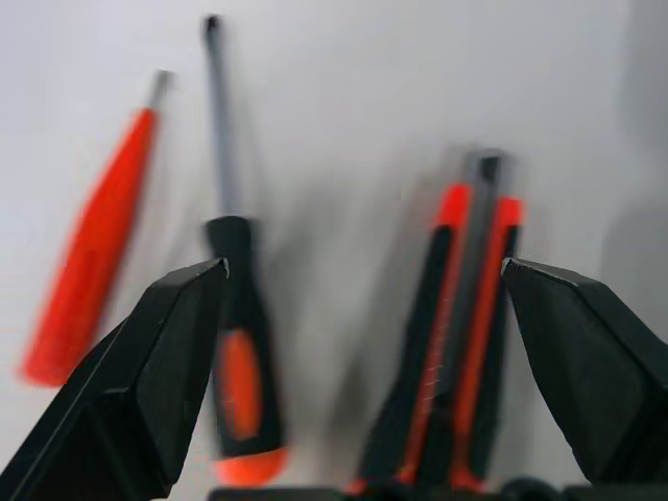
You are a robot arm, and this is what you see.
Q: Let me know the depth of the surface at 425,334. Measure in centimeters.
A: 12.0 centimetres, roughly.
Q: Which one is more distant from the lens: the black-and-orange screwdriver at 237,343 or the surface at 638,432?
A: The black-and-orange screwdriver at 237,343 is further.
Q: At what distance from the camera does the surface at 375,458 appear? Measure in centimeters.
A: The depth is 11.1 centimetres.
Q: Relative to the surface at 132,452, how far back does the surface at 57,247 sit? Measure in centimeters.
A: I'd say 6.8 centimetres.
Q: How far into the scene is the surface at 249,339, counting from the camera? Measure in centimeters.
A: About 12.0 centimetres.
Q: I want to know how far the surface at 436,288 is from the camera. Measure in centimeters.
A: Roughly 12.3 centimetres from the viewpoint.
